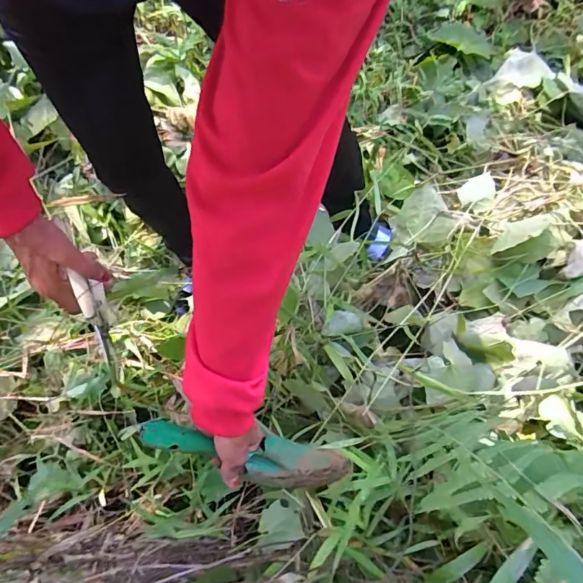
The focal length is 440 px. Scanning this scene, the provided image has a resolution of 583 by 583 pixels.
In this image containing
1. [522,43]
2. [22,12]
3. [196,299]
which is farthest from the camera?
[522,43]

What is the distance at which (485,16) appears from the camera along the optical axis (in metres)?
1.054

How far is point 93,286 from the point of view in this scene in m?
0.464

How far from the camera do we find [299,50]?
215 mm

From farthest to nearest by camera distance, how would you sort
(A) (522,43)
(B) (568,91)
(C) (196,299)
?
1. (A) (522,43)
2. (B) (568,91)
3. (C) (196,299)

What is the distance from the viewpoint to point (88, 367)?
2.307 feet

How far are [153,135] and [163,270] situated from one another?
1.103ft

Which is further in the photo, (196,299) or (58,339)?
(58,339)

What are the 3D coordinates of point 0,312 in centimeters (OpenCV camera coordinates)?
(-50.2, 3.5, 75.6)

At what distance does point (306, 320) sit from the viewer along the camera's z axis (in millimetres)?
609

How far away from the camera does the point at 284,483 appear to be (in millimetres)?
495

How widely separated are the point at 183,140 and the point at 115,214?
0.708ft

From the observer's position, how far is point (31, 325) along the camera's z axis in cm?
72.7

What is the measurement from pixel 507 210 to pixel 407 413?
42.5 centimetres

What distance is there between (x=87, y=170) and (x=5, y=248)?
22.4 cm

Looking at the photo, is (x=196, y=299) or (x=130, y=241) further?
(x=130, y=241)

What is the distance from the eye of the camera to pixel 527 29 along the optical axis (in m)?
1.030

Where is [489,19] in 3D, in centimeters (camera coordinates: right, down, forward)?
(47.4, -65.0, 104.8)

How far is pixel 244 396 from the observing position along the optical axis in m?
0.383

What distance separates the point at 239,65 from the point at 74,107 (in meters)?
0.389

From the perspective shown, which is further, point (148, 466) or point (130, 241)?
point (130, 241)

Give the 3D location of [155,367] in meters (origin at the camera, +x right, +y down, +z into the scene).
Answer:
(-0.225, 0.126, 0.725)

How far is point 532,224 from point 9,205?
0.624m
